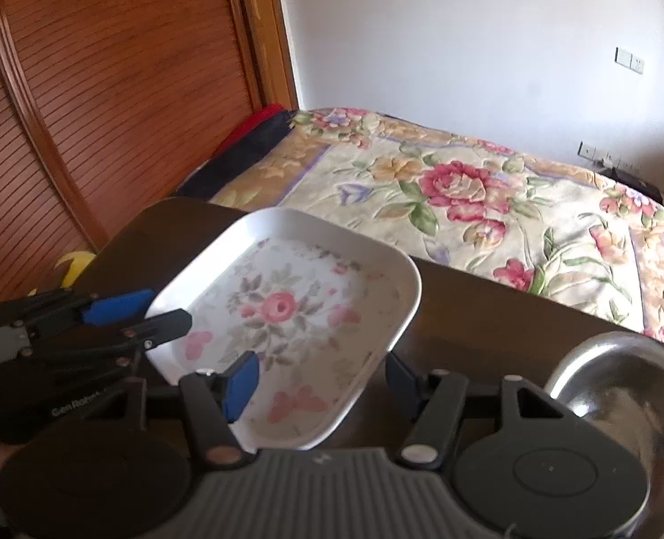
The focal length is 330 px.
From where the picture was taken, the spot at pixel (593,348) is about 12 cm away.
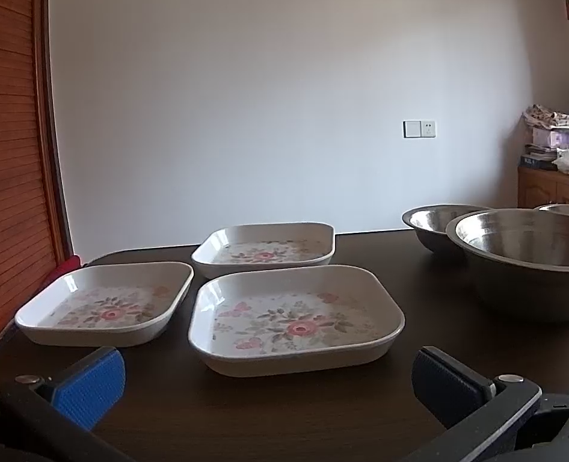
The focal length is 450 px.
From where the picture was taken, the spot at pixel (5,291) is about 95 cm away.
